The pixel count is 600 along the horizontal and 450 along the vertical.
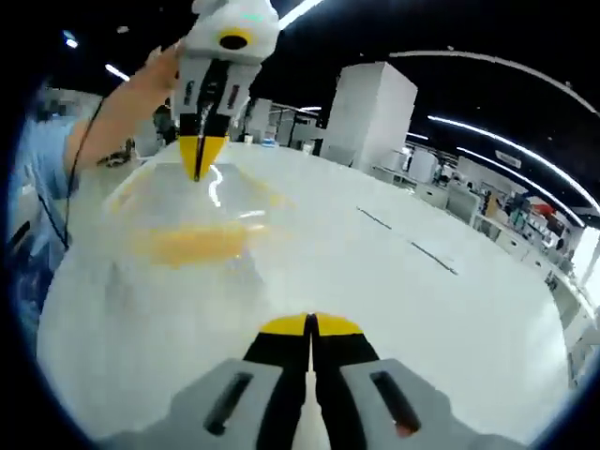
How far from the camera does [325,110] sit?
367.3cm

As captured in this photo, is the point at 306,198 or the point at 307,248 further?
the point at 306,198

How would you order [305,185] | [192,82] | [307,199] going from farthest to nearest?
[305,185] → [307,199] → [192,82]

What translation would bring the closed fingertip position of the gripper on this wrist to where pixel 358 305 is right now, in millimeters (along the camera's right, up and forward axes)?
(35, -22, 55)

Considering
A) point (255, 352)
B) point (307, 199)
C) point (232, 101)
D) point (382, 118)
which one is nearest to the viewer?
point (255, 352)

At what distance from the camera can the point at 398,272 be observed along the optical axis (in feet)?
0.83

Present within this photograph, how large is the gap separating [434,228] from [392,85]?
3.22m

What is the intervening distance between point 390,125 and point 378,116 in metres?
0.35

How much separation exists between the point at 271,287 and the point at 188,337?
9.2 centimetres

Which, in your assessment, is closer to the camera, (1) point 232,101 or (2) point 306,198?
(1) point 232,101

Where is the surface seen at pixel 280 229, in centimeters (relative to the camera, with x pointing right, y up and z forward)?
(-4.6, -0.2, 29.1)

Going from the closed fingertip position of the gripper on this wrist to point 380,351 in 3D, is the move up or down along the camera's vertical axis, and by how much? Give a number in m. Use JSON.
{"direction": "down", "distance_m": 0.048}

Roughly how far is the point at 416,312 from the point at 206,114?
0.30m

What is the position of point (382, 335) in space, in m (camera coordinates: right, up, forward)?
(0.063, -0.097, 0.151)

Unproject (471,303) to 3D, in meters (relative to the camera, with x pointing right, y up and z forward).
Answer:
(0.240, -0.114, 0.208)

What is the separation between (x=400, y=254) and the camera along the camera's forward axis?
0.30m

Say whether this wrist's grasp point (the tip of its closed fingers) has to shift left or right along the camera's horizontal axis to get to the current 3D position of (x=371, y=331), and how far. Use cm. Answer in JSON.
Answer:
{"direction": "right", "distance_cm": 4.3}

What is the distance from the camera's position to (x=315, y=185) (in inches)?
23.60

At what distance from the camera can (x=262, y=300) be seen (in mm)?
162

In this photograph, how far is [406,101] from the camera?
9.046 feet

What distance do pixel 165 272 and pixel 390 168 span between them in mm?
2889

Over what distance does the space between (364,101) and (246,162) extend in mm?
2858

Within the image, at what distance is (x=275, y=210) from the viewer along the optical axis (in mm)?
353

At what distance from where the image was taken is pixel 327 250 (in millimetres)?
265

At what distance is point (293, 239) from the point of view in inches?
10.73

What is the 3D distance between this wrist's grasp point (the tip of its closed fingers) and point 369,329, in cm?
6.2

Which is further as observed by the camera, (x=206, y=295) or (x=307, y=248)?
(x=307, y=248)
